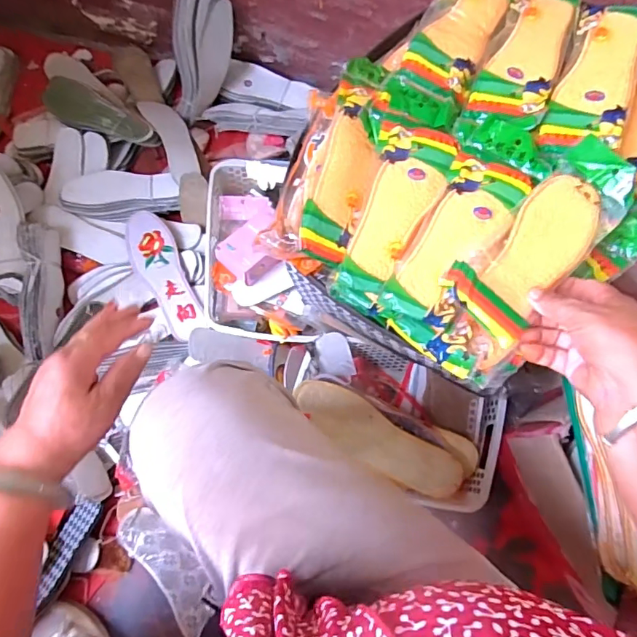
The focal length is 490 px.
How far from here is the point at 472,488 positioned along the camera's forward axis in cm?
68.9

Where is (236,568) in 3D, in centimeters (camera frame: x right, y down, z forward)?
(-5.6, 17.0, 33.0)

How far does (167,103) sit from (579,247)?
80.0 cm

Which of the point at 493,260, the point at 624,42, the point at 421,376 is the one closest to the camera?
the point at 493,260

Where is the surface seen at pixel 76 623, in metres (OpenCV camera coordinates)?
(-0.339, 0.428, 0.673)

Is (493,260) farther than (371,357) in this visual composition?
No

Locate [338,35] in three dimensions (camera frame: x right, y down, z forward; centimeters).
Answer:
(3.3, -49.2, 85.5)

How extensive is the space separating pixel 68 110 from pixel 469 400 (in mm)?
831

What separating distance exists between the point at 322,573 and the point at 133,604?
0.56 m

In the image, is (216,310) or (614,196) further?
(216,310)

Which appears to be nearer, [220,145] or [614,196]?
[614,196]

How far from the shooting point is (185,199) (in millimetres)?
839

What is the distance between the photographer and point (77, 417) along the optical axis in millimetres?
327

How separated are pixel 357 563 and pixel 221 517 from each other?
0.09 meters

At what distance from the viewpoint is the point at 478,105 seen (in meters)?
0.51

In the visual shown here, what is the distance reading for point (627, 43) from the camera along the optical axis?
503 mm

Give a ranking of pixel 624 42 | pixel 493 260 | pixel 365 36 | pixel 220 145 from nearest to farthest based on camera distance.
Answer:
pixel 493 260 → pixel 624 42 → pixel 365 36 → pixel 220 145

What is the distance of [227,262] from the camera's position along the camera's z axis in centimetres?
72.8

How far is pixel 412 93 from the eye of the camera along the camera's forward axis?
51.0cm

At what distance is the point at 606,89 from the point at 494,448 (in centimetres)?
45.5

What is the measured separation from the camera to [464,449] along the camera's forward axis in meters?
0.71

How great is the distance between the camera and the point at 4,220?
31.06 inches

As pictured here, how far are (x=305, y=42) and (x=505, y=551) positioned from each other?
908 millimetres
